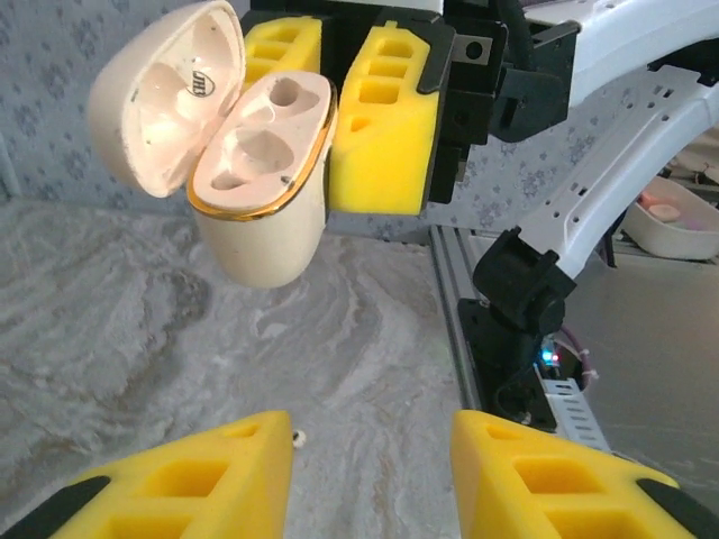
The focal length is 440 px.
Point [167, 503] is 29.3 centimeters above the tabletop.
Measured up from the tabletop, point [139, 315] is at 0.0 centimeters.
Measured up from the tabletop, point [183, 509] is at 29.3 centimeters.
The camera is 35.2 centimeters above the tabletop.
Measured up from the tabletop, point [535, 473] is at 29.0 centimeters.
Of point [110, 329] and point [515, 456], point [515, 456] is higher.
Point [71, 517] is 29.2 centimeters above the tabletop.
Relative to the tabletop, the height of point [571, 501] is 29.7 centimeters.
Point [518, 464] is 29.1 centimeters above the tabletop.
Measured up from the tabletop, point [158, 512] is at 29.3 centimeters.
